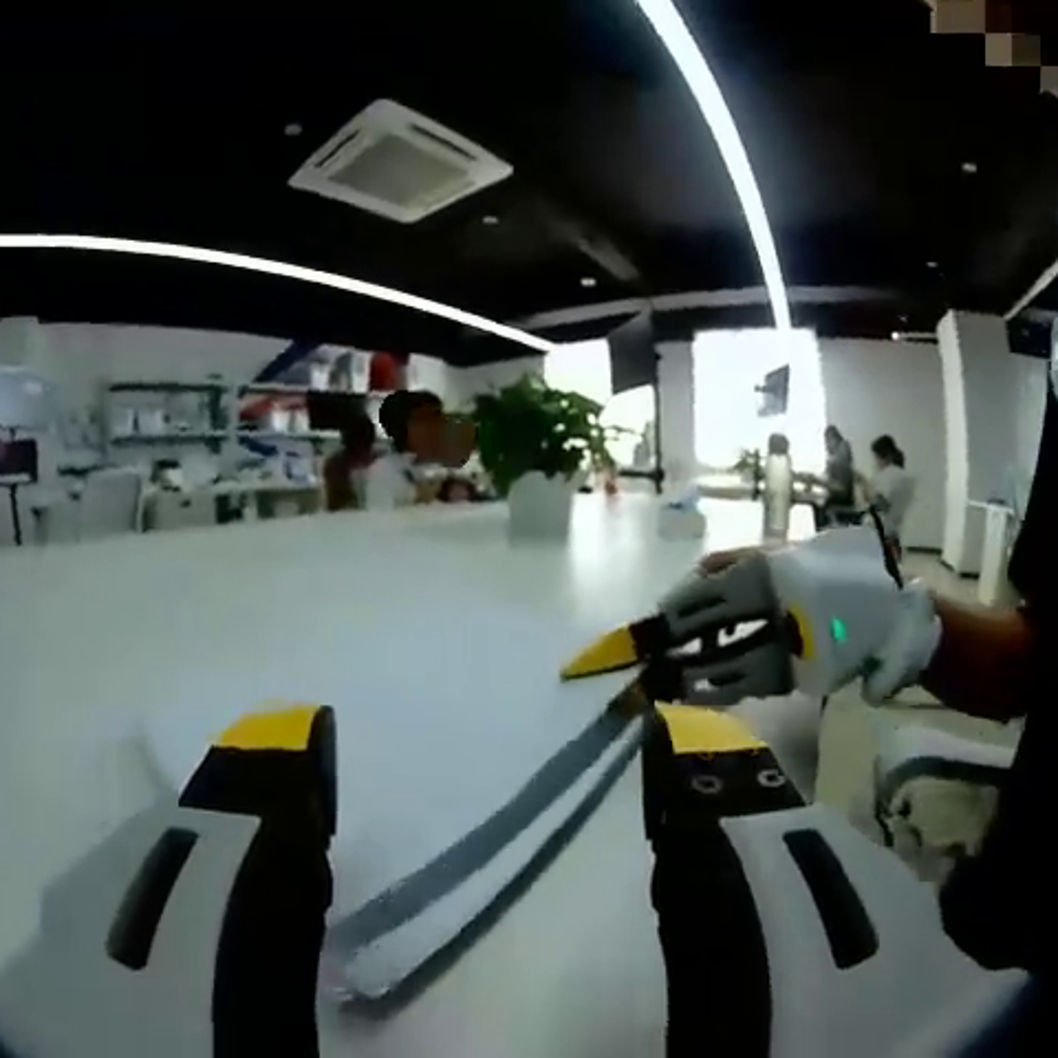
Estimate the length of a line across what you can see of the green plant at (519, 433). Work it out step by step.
Physical size ≈ 25.4 cm
Opposite edges: (476, 445), (598, 413)
Apparent size = √((598 − 476)² + (445 − 413)²) = 126 px
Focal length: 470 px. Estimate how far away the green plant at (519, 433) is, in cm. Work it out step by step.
Distance = focal length × physical size ÷ apparent size = 470 × 25.4 ÷ 126 = 94.7 cm
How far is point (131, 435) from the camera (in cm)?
372.3
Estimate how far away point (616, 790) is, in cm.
19.3
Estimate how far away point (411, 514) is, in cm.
134.3
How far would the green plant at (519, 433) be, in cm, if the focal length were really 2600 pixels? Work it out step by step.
Distance = focal length × physical size ÷ apparent size = 2600 × 25.4 ÷ 126 = 524.1 cm
